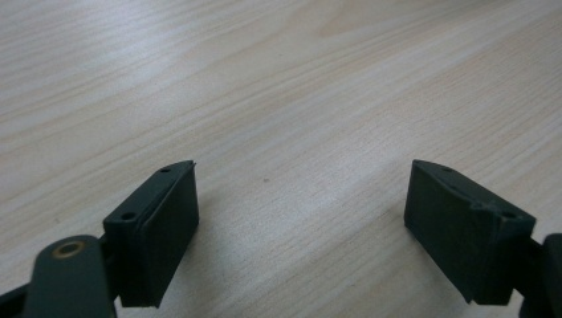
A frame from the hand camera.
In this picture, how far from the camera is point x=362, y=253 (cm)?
Looks like 10.0 centimeters.
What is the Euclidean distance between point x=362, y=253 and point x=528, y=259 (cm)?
I'd say 4.7 centimeters.
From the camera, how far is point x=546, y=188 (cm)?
11.4 centimeters from the camera.
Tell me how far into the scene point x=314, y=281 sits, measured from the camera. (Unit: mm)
Roughly 95 millimeters.
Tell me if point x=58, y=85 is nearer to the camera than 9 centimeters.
no
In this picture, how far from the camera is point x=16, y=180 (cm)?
It's roughly 11.0 centimeters from the lens.
